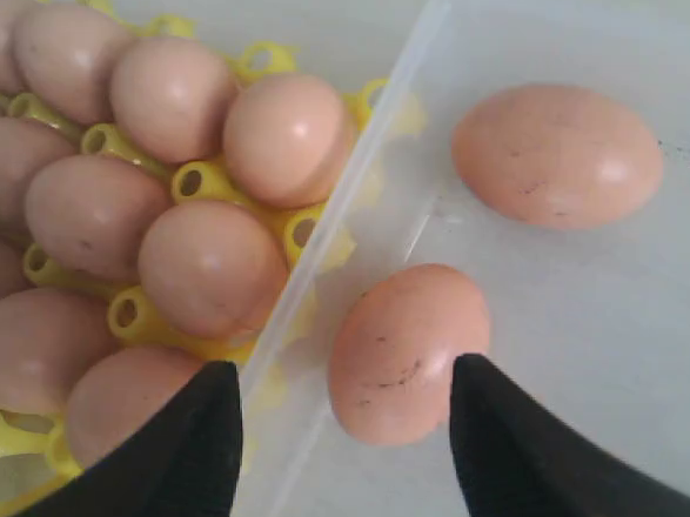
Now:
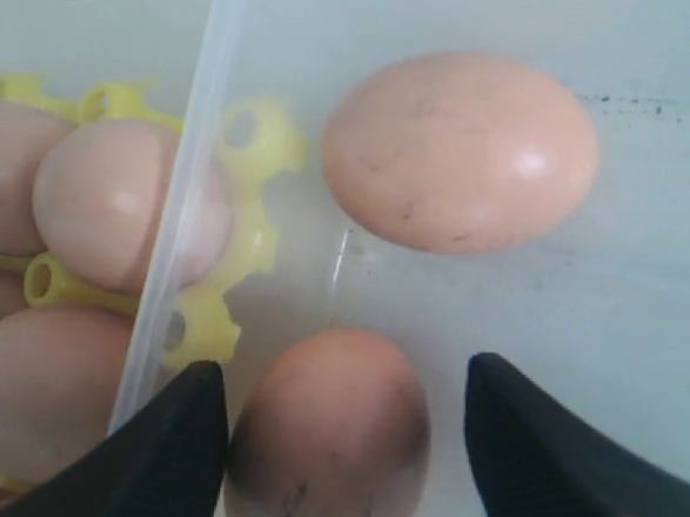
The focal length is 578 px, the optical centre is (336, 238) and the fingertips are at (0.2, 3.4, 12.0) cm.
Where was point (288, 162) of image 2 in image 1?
[413, 132]
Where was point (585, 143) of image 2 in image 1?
[656, 165]
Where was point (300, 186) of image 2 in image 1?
[412, 152]
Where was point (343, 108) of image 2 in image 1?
[483, 106]
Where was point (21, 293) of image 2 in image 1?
[168, 190]
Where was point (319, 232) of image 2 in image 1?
[413, 192]
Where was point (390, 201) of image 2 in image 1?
[518, 179]
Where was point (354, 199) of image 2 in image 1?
[482, 172]
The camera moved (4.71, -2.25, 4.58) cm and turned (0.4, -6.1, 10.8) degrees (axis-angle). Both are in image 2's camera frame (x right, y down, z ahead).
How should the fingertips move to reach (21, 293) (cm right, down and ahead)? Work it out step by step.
Same point in image 1: (168, 190)
Lens distortion: small
Corrected for the turn = (168, 190) rotated by (-0.4, 6.1, -10.8) degrees = (227, 221)
Shift in x = 227 − 21 = 206 px
Pixels from centre = 227 − 336 = -109 px
Depth = (focal length × move right − pixels from centre × move ahead) / shift = (578 × 4.71 − (-109) × 4.58) / 206 = (2722.38 − (-499.22)) / 206 = 3221.6 / 206 = 15.6 cm
Right of the camera = (x − centre x) × depth / focal length = (21 − 336) × 15.6 / 578 = -8.5 cm
Down from the camera = (y − centre y) × depth / focal length = (293 − 238) × 15.6 / 578 = 1.5 cm
Offset = (right, down, depth) − fingertips = (-8.5, 1.5, 15.6) − (0.2, 3.4, 12.0) = (-8.7, -1.9, 3.6) cm
Between the fingers? no
